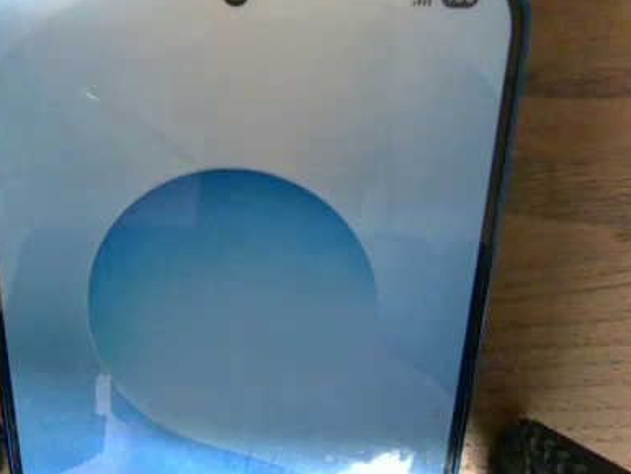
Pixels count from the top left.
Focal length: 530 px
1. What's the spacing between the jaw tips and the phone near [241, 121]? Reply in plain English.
The Euclidean distance from the gripper fingertips to the phone near [241, 121] is 5.8 centimetres.
